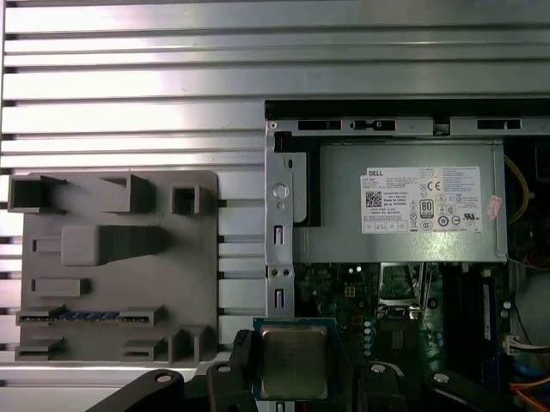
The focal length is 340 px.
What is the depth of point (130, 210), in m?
0.34
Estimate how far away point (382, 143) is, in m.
0.22
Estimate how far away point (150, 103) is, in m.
0.39
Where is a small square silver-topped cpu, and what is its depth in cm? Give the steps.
Pixel: (293, 371)
Opposite edges: (261, 362), (326, 362)
Size in pixels = 326 - 261 = 65 px
Physical size: about 2.9 cm
Distance from the camera = focal length * physical size / size in pixels = 340 * 2.9 / 65 = 15.2 cm
